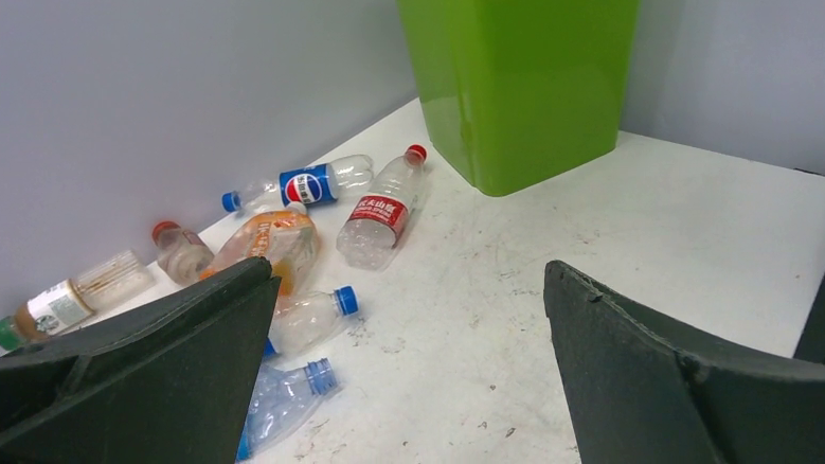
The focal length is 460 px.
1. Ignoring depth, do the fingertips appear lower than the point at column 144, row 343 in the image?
no
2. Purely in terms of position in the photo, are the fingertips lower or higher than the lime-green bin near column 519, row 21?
lower
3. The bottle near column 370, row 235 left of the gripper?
yes
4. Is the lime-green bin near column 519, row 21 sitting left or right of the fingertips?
right
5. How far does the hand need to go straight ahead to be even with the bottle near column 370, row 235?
roughly 0.260 metres
